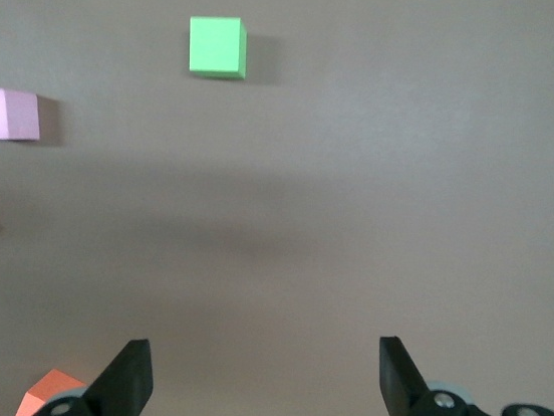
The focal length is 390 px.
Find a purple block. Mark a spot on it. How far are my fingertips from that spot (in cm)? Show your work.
Where the fingertips would meet: pixel (267, 343), depth ≈ 16.4 cm
Purple block: pixel (1, 114), depth ≈ 48.8 cm
Forward = object depth - fingertip depth = 48.8 - 16.4 = 32.4 cm
Right of the fingertips ≈ -35.9 cm
Down from the fingertips ≈ -17.1 cm
Straight-line distance = √(forward² + right² + down²) = √(32.4² + (-35.9)² + (-17.1)²) = 51.3 cm
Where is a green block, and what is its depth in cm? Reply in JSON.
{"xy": [217, 38], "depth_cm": 45.5}
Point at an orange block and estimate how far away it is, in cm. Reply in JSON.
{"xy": [56, 381], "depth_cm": 59.2}
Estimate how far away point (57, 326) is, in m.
0.596
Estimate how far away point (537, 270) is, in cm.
53.3
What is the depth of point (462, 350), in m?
0.557
